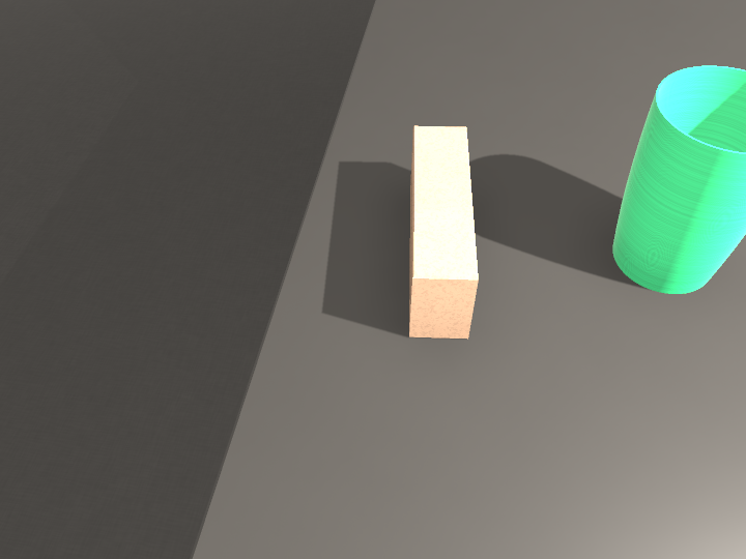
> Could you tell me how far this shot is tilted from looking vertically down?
40°
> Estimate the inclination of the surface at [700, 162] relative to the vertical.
0°
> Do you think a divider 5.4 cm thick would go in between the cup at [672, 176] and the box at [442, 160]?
Yes
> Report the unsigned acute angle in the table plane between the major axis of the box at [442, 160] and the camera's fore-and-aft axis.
3°
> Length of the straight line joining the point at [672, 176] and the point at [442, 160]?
13.8 cm
